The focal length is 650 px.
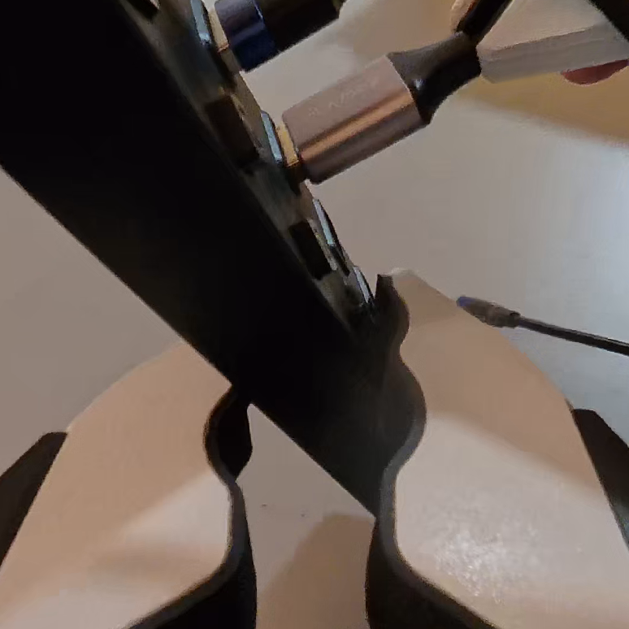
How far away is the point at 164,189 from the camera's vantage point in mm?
74

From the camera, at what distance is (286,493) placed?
20.6 centimetres

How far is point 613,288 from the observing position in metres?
0.240

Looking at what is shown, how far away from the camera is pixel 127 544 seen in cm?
7.4

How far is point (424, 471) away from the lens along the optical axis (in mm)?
84

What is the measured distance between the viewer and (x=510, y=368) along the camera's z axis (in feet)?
0.340

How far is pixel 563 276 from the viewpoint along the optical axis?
0.248 m
